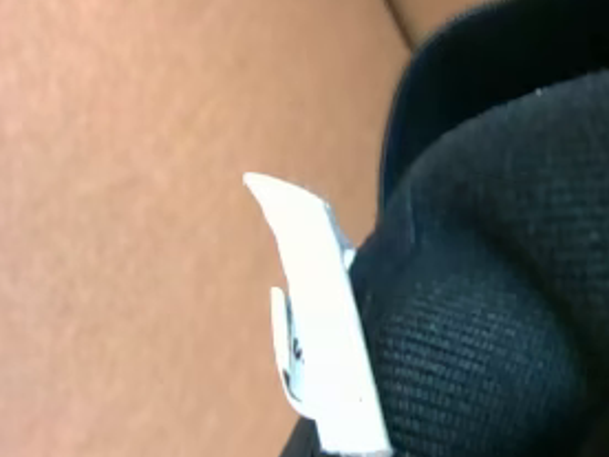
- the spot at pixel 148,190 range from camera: 12.7 inches
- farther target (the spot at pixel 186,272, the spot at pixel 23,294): The spot at pixel 186,272
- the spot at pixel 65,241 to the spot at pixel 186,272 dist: 2.3 inches
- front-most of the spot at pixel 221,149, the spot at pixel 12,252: The spot at pixel 12,252
